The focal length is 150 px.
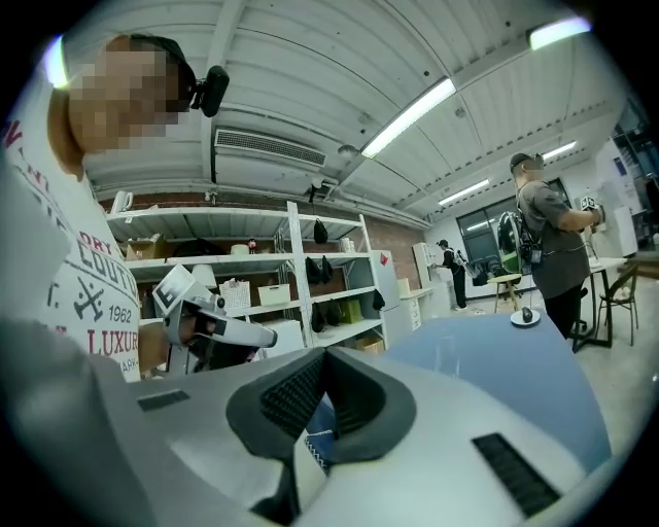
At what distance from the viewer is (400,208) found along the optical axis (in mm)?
3391

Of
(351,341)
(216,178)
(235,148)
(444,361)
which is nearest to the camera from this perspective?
(444,361)

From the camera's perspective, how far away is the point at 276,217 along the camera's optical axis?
1.421 m

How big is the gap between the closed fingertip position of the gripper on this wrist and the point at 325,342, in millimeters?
1400

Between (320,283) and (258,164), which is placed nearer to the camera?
(258,164)

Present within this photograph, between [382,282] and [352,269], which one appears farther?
[352,269]

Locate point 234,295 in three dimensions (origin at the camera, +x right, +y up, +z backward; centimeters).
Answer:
(-74.7, -22.2, -109.1)

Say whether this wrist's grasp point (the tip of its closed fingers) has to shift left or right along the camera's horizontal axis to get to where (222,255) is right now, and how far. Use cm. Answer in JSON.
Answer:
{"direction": "left", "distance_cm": 78.7}

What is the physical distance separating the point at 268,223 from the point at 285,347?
1.186 meters

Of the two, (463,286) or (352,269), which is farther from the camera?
(463,286)

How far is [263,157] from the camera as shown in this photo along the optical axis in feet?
4.703

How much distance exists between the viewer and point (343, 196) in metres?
2.264

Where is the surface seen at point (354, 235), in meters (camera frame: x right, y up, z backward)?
(0.454, 0.586, -2.728)

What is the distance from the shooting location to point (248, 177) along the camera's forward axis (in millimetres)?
1584

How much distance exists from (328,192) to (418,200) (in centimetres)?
218.3

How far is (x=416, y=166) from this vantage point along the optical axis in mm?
2185

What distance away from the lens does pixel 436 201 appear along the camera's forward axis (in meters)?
3.407

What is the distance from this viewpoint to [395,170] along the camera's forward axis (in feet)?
7.470

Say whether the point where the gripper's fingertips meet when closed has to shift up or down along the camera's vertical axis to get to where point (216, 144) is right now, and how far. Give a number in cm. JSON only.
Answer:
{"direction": "up", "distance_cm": 122.1}

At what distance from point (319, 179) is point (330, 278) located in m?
1.323

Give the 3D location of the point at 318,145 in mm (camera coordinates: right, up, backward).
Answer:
(-140, 1576, -1687)

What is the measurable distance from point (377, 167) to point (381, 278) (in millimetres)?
1799

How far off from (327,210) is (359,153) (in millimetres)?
1027

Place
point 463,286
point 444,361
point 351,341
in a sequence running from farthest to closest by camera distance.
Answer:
point 463,286 > point 351,341 > point 444,361

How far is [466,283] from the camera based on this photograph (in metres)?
3.504

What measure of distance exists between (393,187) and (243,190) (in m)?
2.731

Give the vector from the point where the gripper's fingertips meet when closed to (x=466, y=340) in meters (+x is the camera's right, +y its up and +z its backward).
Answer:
(0.511, -0.213, -0.317)
